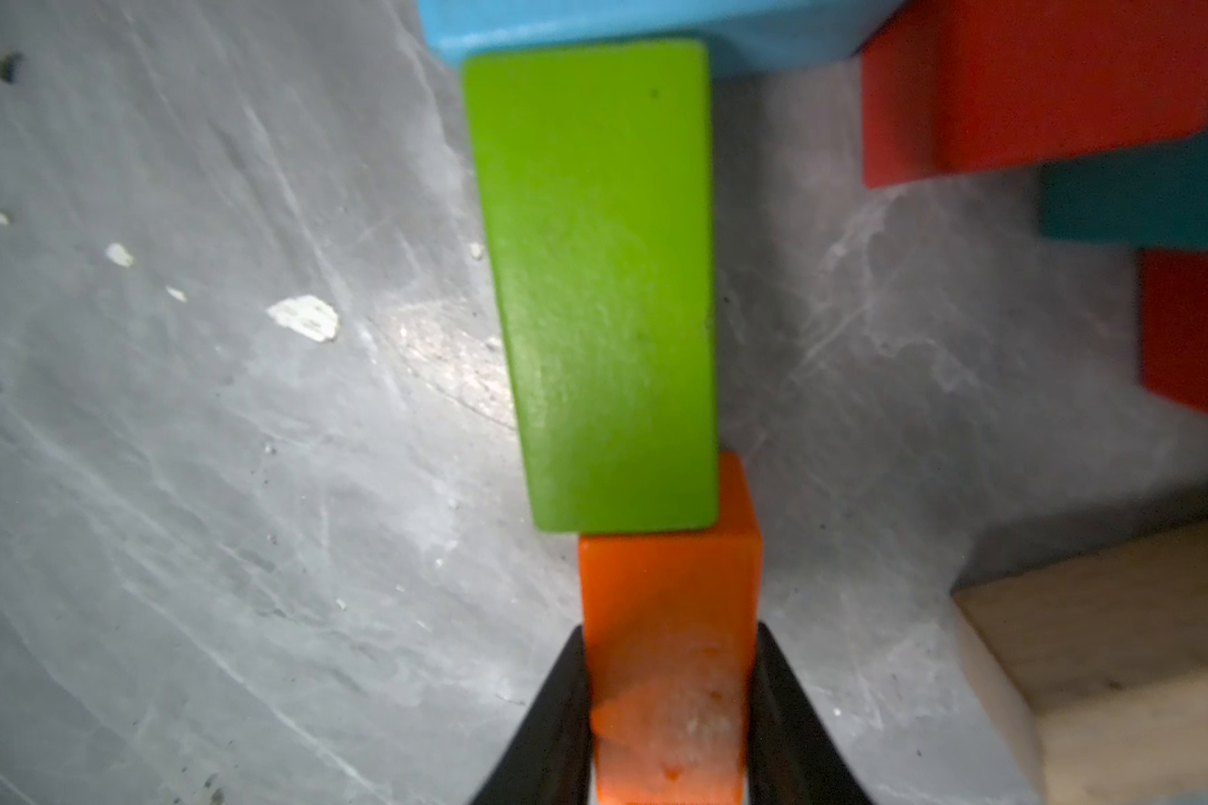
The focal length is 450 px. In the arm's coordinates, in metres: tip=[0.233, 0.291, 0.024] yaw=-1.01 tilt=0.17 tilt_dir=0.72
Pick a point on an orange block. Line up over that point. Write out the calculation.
Orange block: pixel (670, 588)
Going straight down, the gripper lands at: (650, 652)
Error right in the image ≈ 0.003 m
Error up in the image ≈ 0.025 m
Image right, in the arm's axes = (cos(yaw), sin(yaw)) = (cos(-1.01), sin(-1.01)) = (0.532, -0.847)
Image up, in the arm's axes = (-sin(yaw), cos(yaw)) = (0.847, 0.532)
Move = error right × image right + error up × image up = 0.003 × (0.532, -0.847) + 0.025 × (0.847, 0.532) = (0.023, 0.011) m
Goal = tip + move = (0.233, 0.291) + (0.023, 0.011) = (0.256, 0.302) m
Distance to move = √(0.023² + 0.011²) = 0.025 m
Lined up before moving (within 0.02 m)? 0.025 ≥ 0.02, so no
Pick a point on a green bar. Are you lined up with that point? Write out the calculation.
Green bar: pixel (630, 428)
Going straight down, the gripper lands at: (650, 652)
Error right in the image ≈ -0.003 m
Error up in the image ≈ 0.052 m
Image right, in the arm's axes = (cos(yaw), sin(yaw)) = (cos(-1.01), sin(-1.01)) = (0.532, -0.847)
Image up, in the arm's axes = (-sin(yaw), cos(yaw)) = (0.847, 0.532)
Move = error right × image right + error up × image up = -0.003 × (0.532, -0.847) + 0.052 × (0.847, 0.532) = (0.042, 0.030) m
Goal = tip + move = (0.233, 0.291) + (0.042, 0.030) = (0.275, 0.321) m
Distance to move = √(0.042² + 0.030²) = 0.052 m
Lined up (within 0.02 m)? 0.052 ≥ 0.02, so no
